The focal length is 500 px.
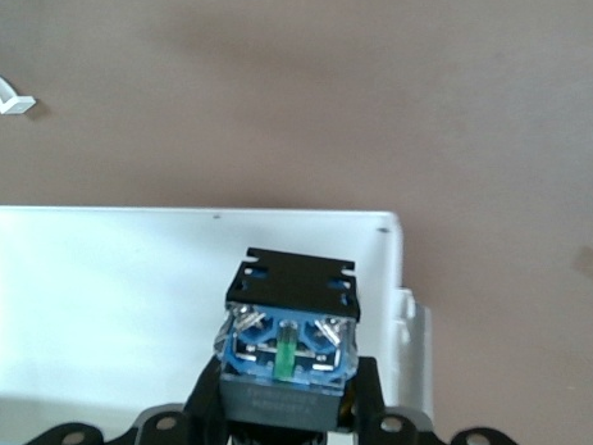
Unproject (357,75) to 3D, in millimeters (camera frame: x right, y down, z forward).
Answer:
(57, -135, 446)

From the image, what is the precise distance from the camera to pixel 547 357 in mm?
440

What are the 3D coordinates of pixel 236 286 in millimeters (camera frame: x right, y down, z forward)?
(-17, 18, 141)

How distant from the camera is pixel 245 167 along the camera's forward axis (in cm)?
48.5

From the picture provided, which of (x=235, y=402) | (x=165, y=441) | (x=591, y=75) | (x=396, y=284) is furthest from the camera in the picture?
(x=591, y=75)

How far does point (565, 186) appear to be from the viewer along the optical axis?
0.415m

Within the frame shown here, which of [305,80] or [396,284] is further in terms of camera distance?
[305,80]

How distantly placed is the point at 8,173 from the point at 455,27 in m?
0.486

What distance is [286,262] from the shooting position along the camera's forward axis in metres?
0.152

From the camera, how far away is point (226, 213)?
0.888ft

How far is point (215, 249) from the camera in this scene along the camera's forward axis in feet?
0.925

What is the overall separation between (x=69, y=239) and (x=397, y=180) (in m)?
0.276

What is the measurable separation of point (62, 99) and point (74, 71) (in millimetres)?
33

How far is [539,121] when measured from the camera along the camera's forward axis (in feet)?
1.353

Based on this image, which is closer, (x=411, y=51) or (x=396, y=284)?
(x=396, y=284)

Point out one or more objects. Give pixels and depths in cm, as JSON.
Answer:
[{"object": "drawer", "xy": [109, 304], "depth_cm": 31.4}]

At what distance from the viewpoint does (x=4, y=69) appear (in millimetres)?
537

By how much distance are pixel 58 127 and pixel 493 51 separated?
0.439m
